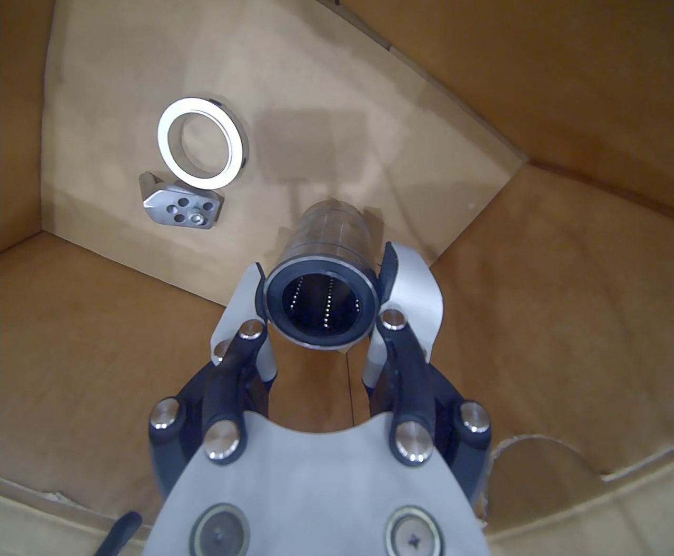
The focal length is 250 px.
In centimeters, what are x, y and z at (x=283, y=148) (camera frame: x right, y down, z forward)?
(-2.6, -7.4, 15.5)

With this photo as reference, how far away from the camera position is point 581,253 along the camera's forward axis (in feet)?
0.351

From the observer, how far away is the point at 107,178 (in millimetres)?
164

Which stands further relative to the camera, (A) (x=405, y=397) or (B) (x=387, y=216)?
(B) (x=387, y=216)

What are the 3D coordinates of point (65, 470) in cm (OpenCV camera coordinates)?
(-12.3, 9.7, 10.6)

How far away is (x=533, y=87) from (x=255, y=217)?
6.33 inches

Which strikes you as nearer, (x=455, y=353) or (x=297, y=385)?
(x=455, y=353)

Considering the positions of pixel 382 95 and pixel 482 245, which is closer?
pixel 382 95

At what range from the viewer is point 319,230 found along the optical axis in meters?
0.115

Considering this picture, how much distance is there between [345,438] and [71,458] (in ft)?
0.486

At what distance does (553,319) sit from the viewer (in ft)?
0.350

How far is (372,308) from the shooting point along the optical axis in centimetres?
9.7

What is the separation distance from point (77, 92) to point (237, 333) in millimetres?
177

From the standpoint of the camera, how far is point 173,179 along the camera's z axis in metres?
0.165

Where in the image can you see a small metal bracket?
(179, 206)

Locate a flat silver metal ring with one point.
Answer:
[169, 141]

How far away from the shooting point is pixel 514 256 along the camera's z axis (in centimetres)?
13.9

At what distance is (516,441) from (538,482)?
0.016 meters

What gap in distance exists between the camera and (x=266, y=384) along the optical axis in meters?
0.091

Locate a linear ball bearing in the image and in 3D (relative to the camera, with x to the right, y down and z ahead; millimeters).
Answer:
[328, 231], at (1, -16, 114)
